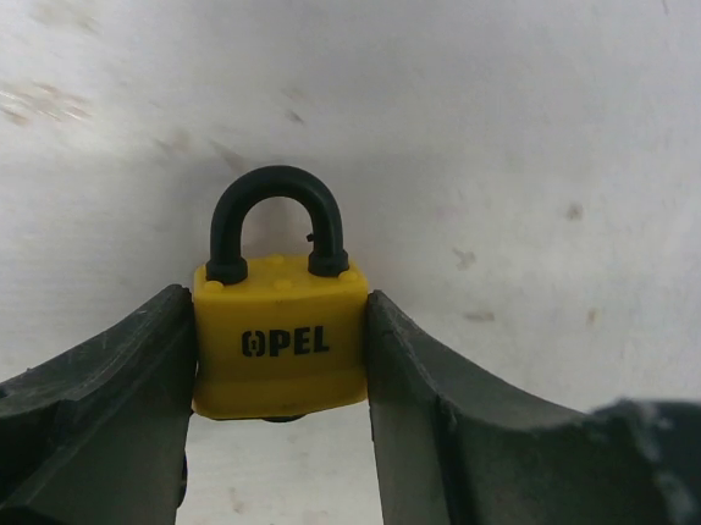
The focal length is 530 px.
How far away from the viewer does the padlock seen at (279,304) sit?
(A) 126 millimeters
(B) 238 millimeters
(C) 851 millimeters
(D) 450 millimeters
A
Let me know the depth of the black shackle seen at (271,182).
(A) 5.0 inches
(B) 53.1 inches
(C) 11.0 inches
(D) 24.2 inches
A
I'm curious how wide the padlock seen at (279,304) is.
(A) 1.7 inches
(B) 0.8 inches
A
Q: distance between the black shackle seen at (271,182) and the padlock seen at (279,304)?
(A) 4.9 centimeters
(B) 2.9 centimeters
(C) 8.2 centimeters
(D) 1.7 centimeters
B
